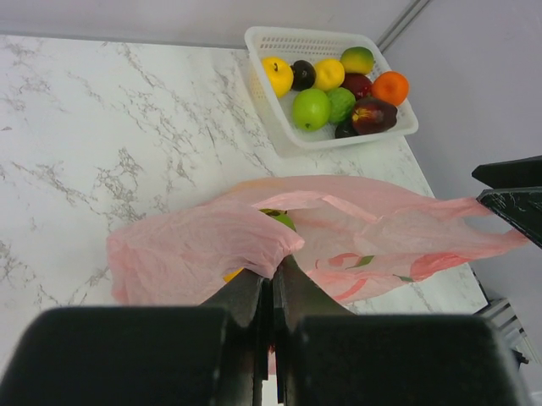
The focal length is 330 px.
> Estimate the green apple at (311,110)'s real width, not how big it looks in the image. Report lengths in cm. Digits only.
7.5
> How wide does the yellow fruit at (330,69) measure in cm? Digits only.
6.2
